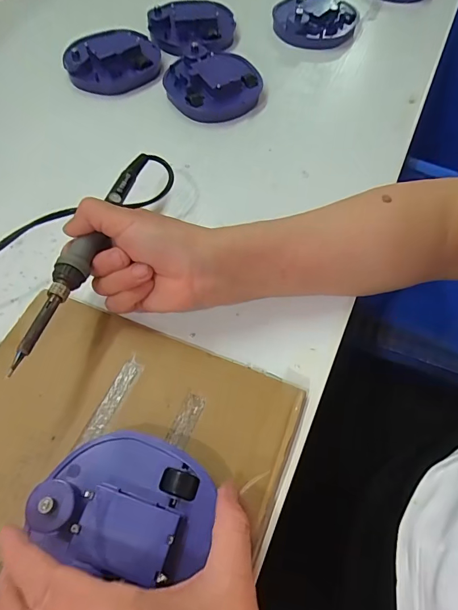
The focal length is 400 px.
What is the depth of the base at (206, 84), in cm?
45.2
